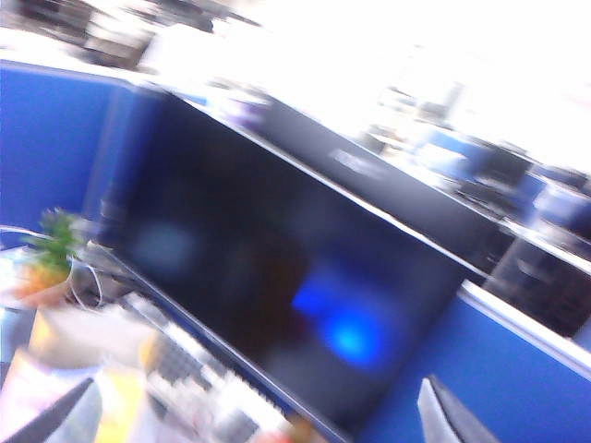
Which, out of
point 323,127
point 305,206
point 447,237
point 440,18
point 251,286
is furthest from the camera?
point 440,18

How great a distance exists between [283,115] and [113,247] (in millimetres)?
462

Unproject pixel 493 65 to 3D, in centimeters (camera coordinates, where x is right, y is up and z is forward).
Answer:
(137.0, 109.7, 300.2)

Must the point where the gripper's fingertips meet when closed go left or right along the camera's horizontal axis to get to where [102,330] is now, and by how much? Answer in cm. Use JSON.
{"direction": "left", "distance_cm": 25.3}

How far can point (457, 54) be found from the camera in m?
3.053

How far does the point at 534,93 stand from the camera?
2947 mm

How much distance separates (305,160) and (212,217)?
1.002 feet

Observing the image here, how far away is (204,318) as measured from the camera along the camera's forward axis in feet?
2.514

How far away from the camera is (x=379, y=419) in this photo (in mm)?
649

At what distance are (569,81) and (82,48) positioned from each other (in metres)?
3.334

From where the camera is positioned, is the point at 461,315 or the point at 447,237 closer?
the point at 461,315

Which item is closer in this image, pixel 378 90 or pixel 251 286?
pixel 251 286

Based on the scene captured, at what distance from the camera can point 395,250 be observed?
585mm

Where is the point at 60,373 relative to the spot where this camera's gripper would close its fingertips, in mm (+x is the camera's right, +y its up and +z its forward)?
(-262, -136, 380)

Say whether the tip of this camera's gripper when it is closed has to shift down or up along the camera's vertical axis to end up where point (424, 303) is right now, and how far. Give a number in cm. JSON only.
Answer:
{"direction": "down", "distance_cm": 7.8}

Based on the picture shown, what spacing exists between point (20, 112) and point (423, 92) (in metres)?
2.887

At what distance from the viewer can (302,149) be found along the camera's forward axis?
94.2 centimetres

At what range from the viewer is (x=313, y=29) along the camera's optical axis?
3.200 m

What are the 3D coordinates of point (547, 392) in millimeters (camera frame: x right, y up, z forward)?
(377, -264, 644)

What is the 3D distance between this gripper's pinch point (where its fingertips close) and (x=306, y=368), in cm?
62.9

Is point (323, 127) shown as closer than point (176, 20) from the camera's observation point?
Yes

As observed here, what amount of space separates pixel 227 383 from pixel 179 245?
303mm

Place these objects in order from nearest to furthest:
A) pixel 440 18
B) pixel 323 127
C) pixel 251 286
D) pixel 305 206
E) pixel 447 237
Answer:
1. pixel 305 206
2. pixel 251 286
3. pixel 447 237
4. pixel 323 127
5. pixel 440 18

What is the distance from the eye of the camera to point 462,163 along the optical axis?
283.4 cm

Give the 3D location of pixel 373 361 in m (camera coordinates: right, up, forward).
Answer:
(0.109, -0.212, 0.633)

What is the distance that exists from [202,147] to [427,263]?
400 mm

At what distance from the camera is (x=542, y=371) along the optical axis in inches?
25.19
